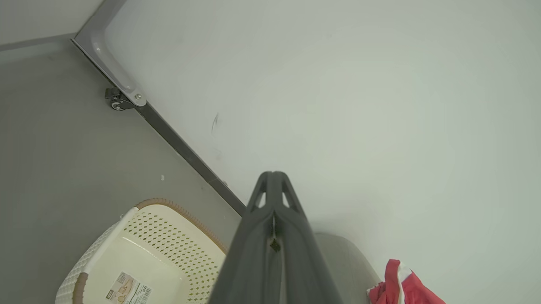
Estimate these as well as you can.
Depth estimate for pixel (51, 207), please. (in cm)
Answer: Roughly 39.7 centimeters from the viewpoint.
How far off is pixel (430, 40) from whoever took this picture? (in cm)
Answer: Somewhere near 45.2 centimeters.
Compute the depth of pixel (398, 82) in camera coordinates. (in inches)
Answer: 20.1 inches.
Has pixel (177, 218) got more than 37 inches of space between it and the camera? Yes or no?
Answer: No
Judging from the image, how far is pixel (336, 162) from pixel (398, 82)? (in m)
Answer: Somewhere around 0.262 meters.
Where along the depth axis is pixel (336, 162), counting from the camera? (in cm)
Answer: Maybe 65.6 centimeters.
